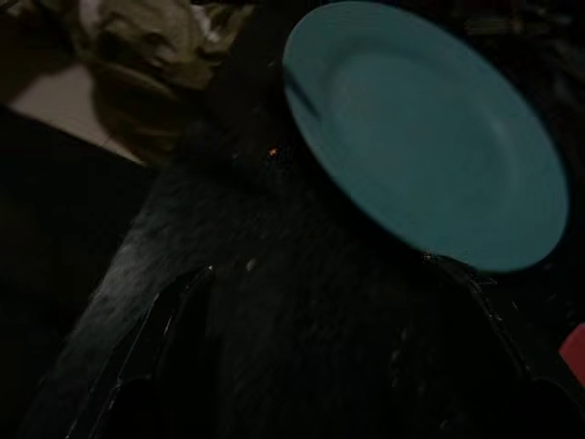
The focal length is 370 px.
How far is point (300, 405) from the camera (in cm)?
13.3
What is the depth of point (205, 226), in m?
0.152
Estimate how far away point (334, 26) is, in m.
0.221
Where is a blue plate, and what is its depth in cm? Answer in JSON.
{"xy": [430, 137], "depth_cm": 22.9}
